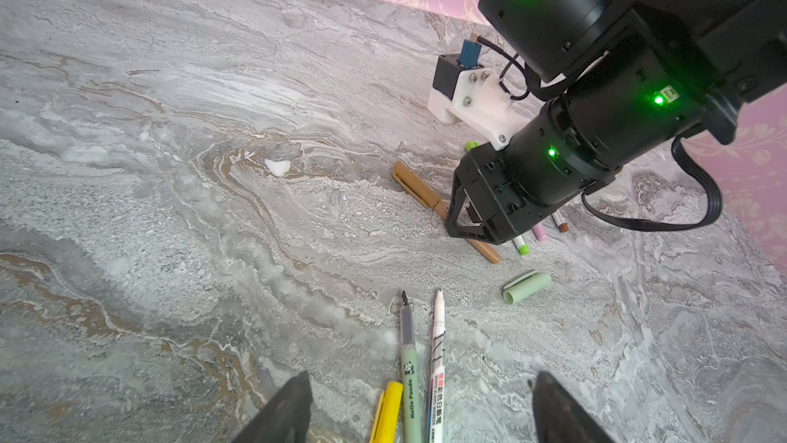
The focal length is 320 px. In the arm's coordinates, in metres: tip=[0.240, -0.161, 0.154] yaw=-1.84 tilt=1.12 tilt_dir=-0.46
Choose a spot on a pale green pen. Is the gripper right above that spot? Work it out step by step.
Pale green pen: pixel (408, 340)
Going straight down, the gripper lands at: (338, 425)
Error right in the picture ≈ 0.043 m
Error up in the picture ≈ 0.050 m
Picture right, in the arm's axes = (cos(yaw), sin(yaw)) = (cos(-1.84), sin(-1.84)) = (-0.266, -0.964)
Picture up, in the arm's axes = (-sin(yaw), cos(yaw)) = (0.964, -0.266)
Move = error right * picture right + error up * picture up = 0.043 * (-0.266, -0.964) + 0.050 * (0.964, -0.266) = (0.037, -0.055) m
Goal = tip + move = (0.240, -0.161) + (0.037, -0.055) = (0.277, -0.216) m
Length of the move = sqrt(0.037^2 + (-0.055)^2) = 0.066 m
Lined up (within 0.02 m)? 0.066 >= 0.02, so no
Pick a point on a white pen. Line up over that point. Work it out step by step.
White pen: pixel (436, 387)
Going straight down, the gripper lands at: (338, 425)
Error right in the picture ≈ 0.066 m
Error up in the picture ≈ 0.021 m
Picture right, in the arm's axes = (cos(yaw), sin(yaw)) = (cos(-1.84), sin(-1.84)) = (-0.266, -0.964)
Picture up, in the arm's axes = (-sin(yaw), cos(yaw)) = (0.964, -0.266)
Move = error right * picture right + error up * picture up = 0.066 * (-0.266, -0.964) + 0.021 * (0.964, -0.266) = (0.003, -0.069) m
Goal = tip + move = (0.240, -0.161) + (0.003, -0.069) = (0.243, -0.230) m
Length of the move = sqrt(0.003^2 + (-0.069)^2) = 0.069 m
Lined up before the move (within 0.02 m)? 0.069 >= 0.02, so no
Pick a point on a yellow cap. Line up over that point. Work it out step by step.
Yellow cap: pixel (389, 403)
Going straight down, the gripper lands at: (338, 425)
Error right in the picture ≈ 0.031 m
Error up in the picture ≈ 0.012 m
Picture right, in the arm's axes = (cos(yaw), sin(yaw)) = (cos(-1.84), sin(-1.84)) = (-0.266, -0.964)
Picture up, in the arm's axes = (-sin(yaw), cos(yaw)) = (0.964, -0.266)
Move = error right * picture right + error up * picture up = 0.031 * (-0.266, -0.964) + 0.012 * (0.964, -0.266) = (0.003, -0.033) m
Goal = tip + move = (0.240, -0.161) + (0.003, -0.033) = (0.243, -0.194) m
Length of the move = sqrt(0.003^2 + (-0.033)^2) = 0.033 m
Lined up before the move (within 0.02 m)? 0.033 >= 0.02, so no
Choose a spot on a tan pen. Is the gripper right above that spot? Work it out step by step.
Tan pen: pixel (417, 188)
Going straight down, the gripper lands at: (338, 425)
Error right in the picture ≈ 0.051 m
Error up in the picture ≈ 0.187 m
Picture right, in the arm's axes = (cos(yaw), sin(yaw)) = (cos(-1.84), sin(-1.84)) = (-0.266, -0.964)
Picture up, in the arm's axes = (-sin(yaw), cos(yaw)) = (0.964, -0.266)
Move = error right * picture right + error up * picture up = 0.051 * (-0.266, -0.964) + 0.187 * (0.964, -0.266) = (0.167, -0.099) m
Goal = tip + move = (0.240, -0.161) + (0.167, -0.099) = (0.407, -0.260) m
Length of the move = sqrt(0.167^2 + (-0.099)^2) = 0.194 m
Lined up (within 0.02 m)? 0.194 >= 0.02, so no
